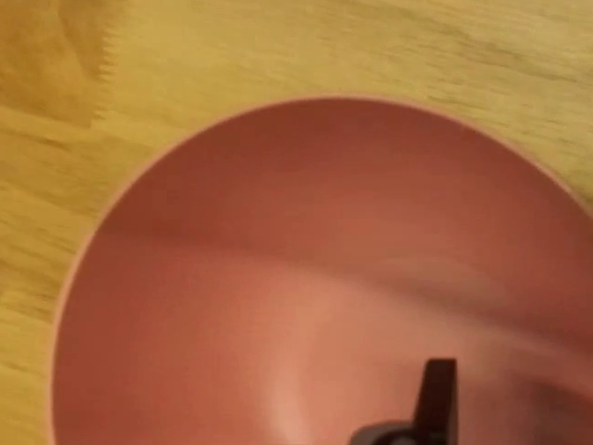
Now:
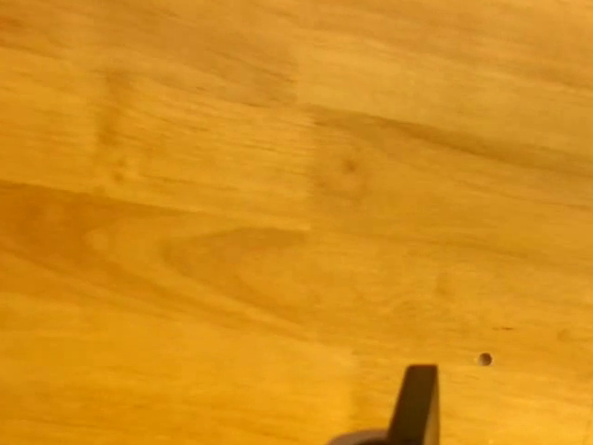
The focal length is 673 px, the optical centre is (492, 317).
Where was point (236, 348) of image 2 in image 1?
out of view
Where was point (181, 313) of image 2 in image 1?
out of view
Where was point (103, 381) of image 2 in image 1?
out of view
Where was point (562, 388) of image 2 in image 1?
out of view
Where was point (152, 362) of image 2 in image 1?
out of view
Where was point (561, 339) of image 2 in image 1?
out of view
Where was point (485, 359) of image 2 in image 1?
out of view
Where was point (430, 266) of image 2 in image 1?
out of view
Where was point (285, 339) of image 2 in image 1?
out of view
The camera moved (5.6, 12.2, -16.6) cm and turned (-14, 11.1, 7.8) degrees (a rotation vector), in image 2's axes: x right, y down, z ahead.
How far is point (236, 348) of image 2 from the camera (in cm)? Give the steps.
In image 1: out of view, so can't triangulate
Depth by eye: about 45.5 cm
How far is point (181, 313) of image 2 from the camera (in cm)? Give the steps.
In image 1: out of view, so can't triangulate
Depth by eye: about 44.6 cm
